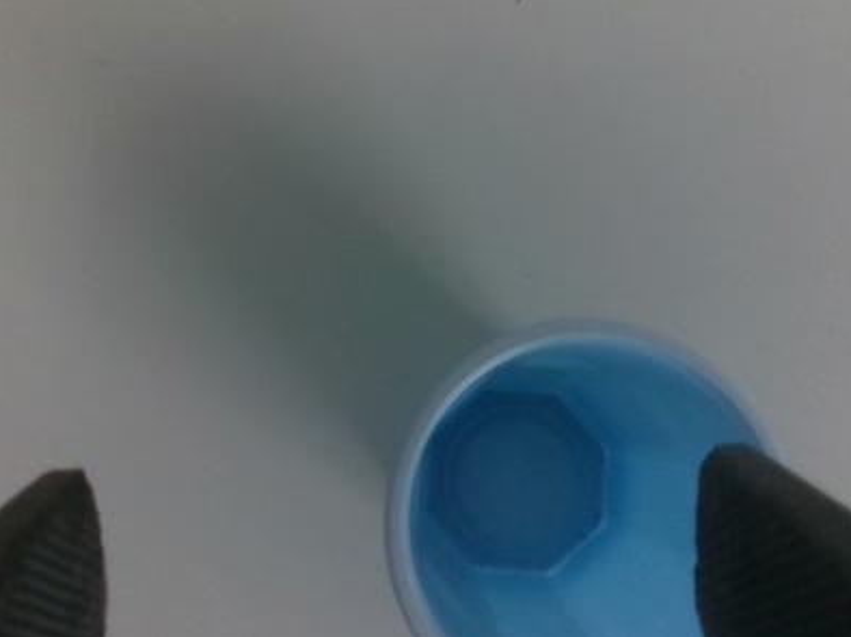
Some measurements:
Checking alignment with the cup at pixel (571, 495): does the arm go left or right?
=> right
how far ahead along the gripper direction is the cup at pixel (571, 495)
=> about 11.2 cm
